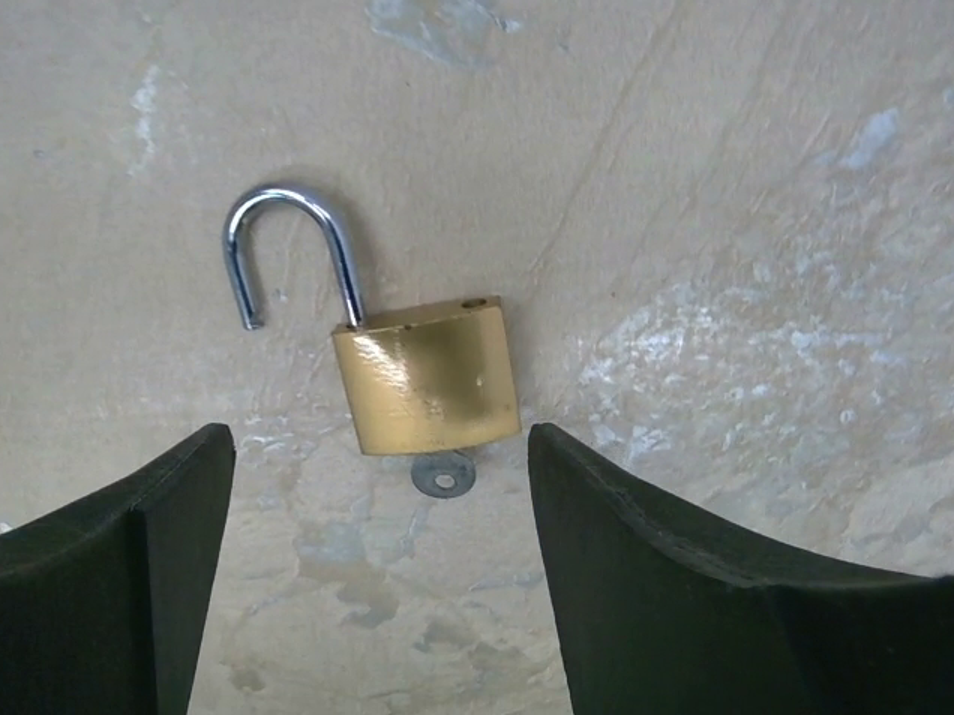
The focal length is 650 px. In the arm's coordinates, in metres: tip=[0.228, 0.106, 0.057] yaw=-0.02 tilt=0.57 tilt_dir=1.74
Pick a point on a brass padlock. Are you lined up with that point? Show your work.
Brass padlock: pixel (429, 372)
Going straight down, the gripper lands at: (396, 383)
Error right in the image ~ 0.009 m
Error up in the image ~ 0.003 m
Image right, in the arm's axes = (cos(yaw), sin(yaw)) = (cos(-0.02), sin(-0.02)) = (1.000, -0.020)
Image up, in the arm's axes = (-sin(yaw), cos(yaw)) = (0.020, 1.000)
Move = error right * image right + error up * image up = 0.009 * (1.000, -0.020) + 0.003 * (0.020, 1.000) = (0.009, 0.003) m
Goal = tip + move = (0.228, 0.106) + (0.009, 0.003) = (0.237, 0.109) m
Length of the move = sqrt(0.009**2 + 0.003**2) = 0.009 m
Lined up (within 0.02 m)? 0.009 < 0.02, so yes
